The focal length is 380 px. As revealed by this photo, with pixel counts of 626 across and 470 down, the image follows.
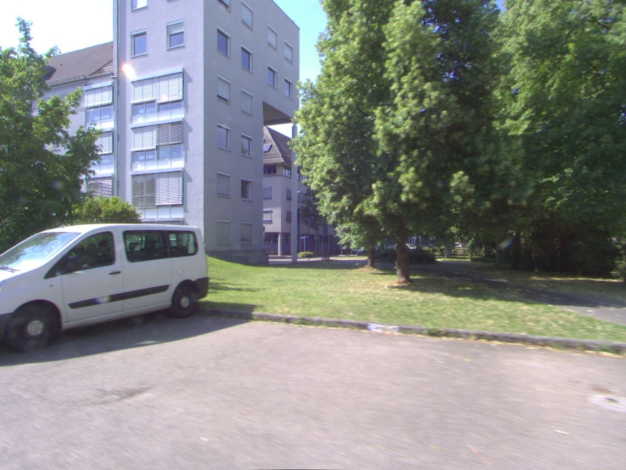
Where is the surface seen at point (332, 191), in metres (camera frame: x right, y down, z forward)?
(0.64, -1.40, 12.98)

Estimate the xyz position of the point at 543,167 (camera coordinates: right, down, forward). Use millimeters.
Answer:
(7497, -2128, 12945)

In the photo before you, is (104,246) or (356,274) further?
(356,274)

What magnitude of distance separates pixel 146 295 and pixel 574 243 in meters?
22.5

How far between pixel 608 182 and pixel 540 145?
2.50 m

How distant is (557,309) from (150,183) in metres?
23.7

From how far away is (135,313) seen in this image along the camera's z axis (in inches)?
280

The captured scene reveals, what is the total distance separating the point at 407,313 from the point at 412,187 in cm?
372

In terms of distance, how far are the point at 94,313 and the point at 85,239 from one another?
1.20 meters

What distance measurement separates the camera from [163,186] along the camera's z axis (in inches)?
981

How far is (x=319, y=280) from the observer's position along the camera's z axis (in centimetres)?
1569

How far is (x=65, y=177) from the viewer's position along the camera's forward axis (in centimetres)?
1288

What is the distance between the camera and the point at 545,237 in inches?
797

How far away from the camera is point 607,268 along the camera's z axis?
17200 millimetres

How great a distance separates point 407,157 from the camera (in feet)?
35.2

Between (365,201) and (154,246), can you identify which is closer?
(154,246)

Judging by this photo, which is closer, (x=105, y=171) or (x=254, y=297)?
(x=254, y=297)

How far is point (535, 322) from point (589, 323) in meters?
1.04

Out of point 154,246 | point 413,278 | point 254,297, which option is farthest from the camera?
point 413,278

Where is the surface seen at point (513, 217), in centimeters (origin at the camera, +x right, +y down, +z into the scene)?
(598, -48, 1177)

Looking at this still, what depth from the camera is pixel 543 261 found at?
22.6 m

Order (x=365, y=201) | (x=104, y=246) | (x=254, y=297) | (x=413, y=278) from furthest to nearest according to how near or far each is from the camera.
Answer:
1. (x=413, y=278)
2. (x=365, y=201)
3. (x=254, y=297)
4. (x=104, y=246)

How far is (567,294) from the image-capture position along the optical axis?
469 inches
